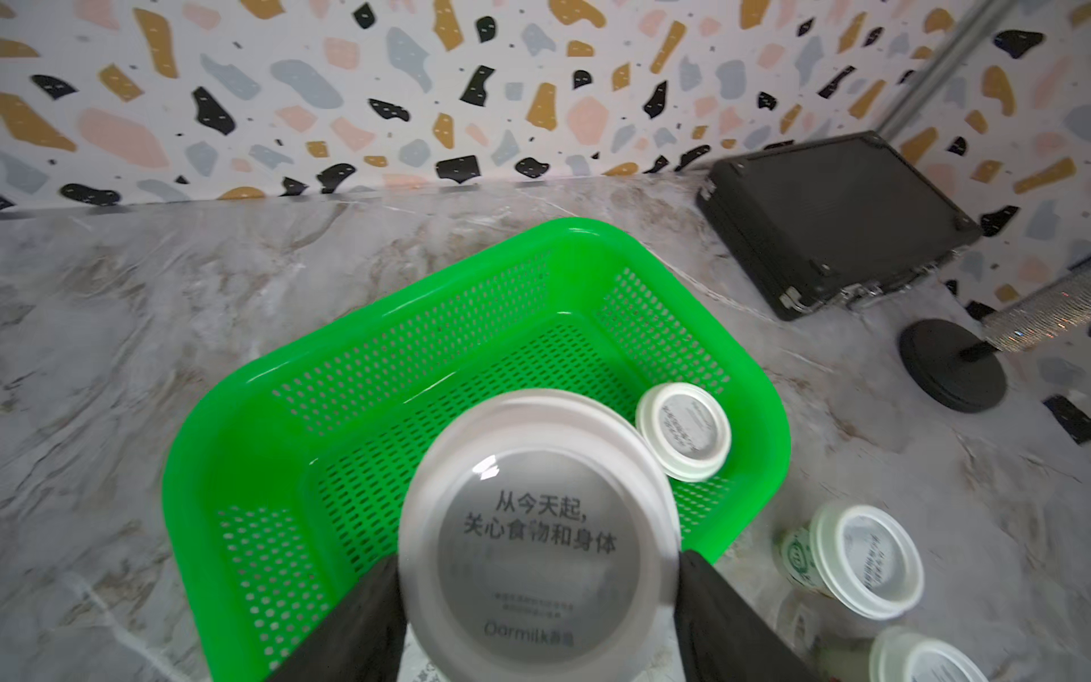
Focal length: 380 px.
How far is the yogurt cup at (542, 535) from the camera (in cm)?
8.7
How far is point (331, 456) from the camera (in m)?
0.320
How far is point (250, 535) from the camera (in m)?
0.240
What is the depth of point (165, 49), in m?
0.334
